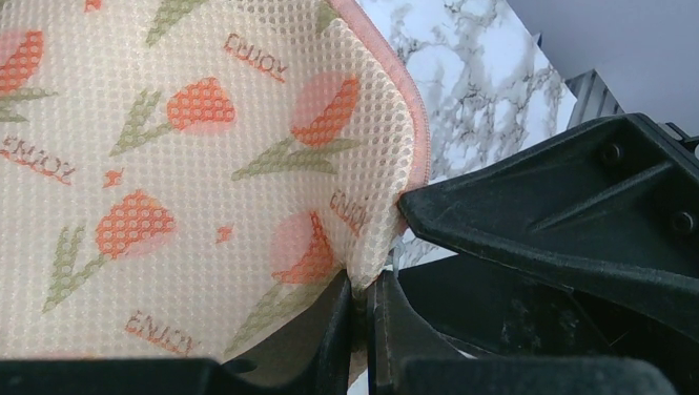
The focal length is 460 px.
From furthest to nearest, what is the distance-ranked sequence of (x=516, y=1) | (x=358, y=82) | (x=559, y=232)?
(x=516, y=1) > (x=358, y=82) > (x=559, y=232)

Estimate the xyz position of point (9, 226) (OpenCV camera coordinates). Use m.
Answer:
(-0.105, 0.009, 0.148)

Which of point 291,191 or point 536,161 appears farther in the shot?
point 291,191

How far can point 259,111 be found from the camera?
0.161 meters

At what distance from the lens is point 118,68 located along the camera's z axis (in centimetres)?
15.9

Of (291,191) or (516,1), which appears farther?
(516,1)

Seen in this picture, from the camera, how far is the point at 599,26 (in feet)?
1.669

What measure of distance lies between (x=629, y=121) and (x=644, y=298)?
5.9 cm

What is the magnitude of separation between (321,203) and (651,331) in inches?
4.57

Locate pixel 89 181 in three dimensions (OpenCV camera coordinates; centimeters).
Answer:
(-8.4, -0.5, 15.5)

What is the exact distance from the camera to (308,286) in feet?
0.503

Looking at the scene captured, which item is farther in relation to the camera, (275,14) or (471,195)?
(275,14)

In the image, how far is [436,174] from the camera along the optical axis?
377mm

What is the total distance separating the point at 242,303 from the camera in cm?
15.5

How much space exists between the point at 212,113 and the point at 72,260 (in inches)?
2.56

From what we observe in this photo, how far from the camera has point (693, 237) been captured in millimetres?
121

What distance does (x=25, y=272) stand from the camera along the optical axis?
147 millimetres

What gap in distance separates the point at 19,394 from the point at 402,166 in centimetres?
10.9

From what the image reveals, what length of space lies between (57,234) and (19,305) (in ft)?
0.076

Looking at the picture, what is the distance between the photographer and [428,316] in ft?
0.487

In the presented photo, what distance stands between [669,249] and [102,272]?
0.571 feet

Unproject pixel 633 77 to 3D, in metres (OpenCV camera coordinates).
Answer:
(0.347, -0.147, 0.535)

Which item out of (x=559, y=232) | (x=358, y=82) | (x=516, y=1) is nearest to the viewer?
(x=559, y=232)
